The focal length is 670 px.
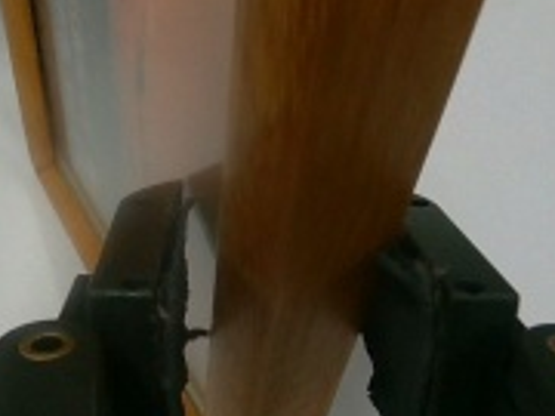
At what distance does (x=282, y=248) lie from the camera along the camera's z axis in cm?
7.4

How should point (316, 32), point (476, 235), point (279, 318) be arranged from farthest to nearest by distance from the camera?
point (476, 235), point (279, 318), point (316, 32)

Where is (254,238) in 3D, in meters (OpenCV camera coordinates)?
(-0.003, 0.003, 0.074)

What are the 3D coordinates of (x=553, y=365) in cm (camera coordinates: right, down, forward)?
(2.7, 1.5, 6.8)

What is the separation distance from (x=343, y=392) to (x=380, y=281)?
112mm

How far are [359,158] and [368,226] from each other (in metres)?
0.01

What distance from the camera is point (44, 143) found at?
18.8 centimetres

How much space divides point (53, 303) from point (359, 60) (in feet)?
0.48

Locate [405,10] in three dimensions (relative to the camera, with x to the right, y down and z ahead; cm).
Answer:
(1.1, -1.8, 6.1)

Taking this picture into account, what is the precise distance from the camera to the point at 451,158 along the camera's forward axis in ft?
0.79

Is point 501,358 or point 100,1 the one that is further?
point 100,1

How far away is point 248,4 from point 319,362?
0.05 meters

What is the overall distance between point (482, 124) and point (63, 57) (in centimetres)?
16.2

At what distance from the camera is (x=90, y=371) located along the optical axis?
6.4 cm

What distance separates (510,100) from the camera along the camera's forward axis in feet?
0.86

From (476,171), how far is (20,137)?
0.507ft

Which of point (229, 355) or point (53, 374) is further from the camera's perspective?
point (229, 355)

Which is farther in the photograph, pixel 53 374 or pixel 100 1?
pixel 100 1

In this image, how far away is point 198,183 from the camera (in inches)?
3.50

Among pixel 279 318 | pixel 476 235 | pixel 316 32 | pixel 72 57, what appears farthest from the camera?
pixel 476 235

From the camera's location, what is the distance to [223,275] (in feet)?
0.27

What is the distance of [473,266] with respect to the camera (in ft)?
0.26

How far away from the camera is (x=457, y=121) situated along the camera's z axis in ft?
0.82
